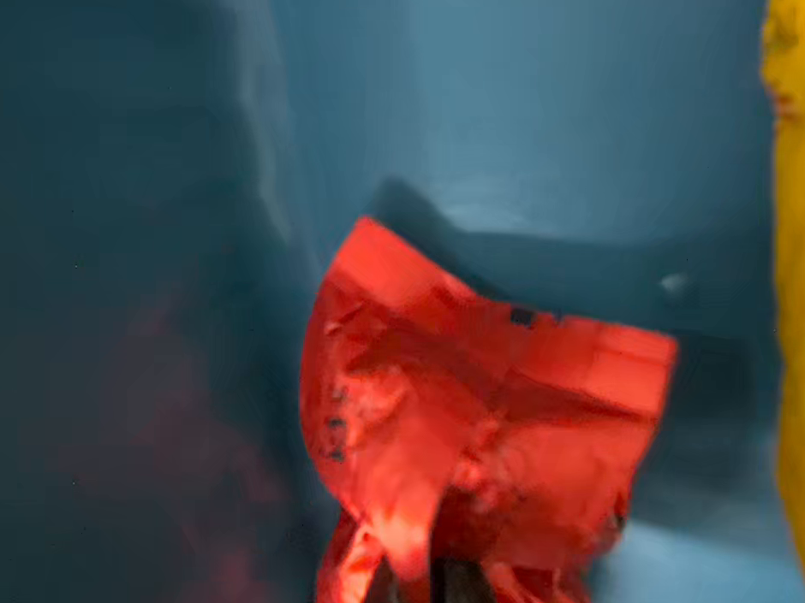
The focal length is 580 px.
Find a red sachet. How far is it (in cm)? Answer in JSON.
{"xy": [482, 410], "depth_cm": 8.3}
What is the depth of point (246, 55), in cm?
10.3
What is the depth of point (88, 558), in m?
0.078
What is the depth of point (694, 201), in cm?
8.6
